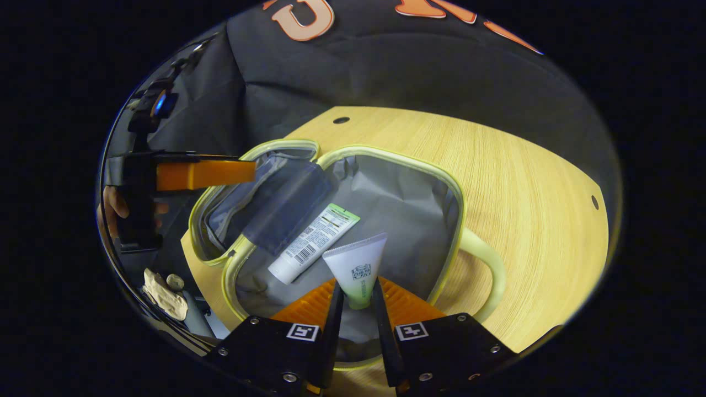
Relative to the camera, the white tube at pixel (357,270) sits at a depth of 11.4 centimeters.
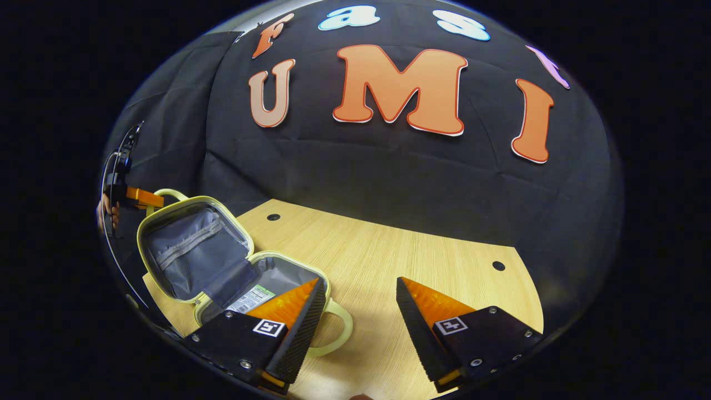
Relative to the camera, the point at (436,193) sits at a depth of 53.6 centimeters.
